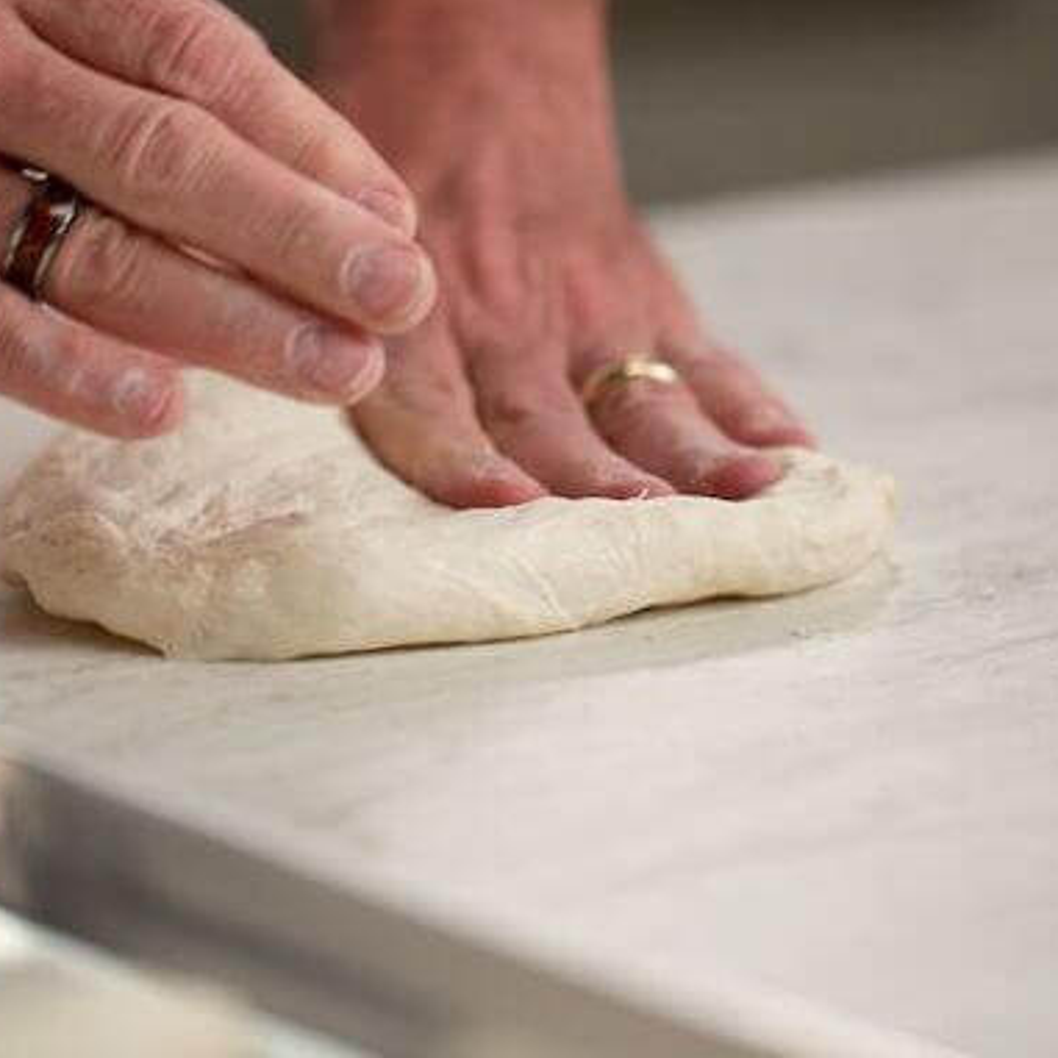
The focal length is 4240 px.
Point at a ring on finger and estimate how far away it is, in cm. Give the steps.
Location: (40, 231)
Edge pixels: (20, 290), (59, 179)
Span in pixels = √((59 - 20)² + (290 - 179)²) = 118 px
Real span ≈ 2.2 cm
Depth = focal length · real span / span in pixels = 4240 · 2.2 / 118 = 79.1 cm
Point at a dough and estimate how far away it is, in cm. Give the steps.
Location: (376, 540)
Edge pixels: (1, 531), (876, 548)
Span in pixels = √((876 - 1)² + (548 - 531)²) = 875 px
Real span ≈ 16.9 cm
Depth = focal length · real span / span in pixels = 4240 · 16.9 / 875 = 81.9 cm
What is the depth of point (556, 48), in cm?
105.5
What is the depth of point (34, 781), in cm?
72.8
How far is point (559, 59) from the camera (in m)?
1.052
